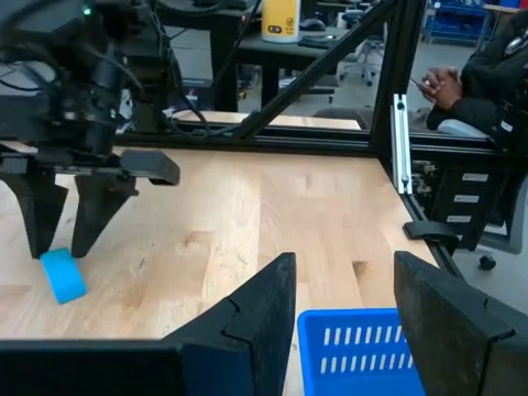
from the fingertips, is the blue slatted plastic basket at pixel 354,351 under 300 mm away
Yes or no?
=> yes
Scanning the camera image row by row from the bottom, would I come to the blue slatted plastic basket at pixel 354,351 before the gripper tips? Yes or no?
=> yes
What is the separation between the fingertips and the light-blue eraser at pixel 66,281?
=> 26.6 cm
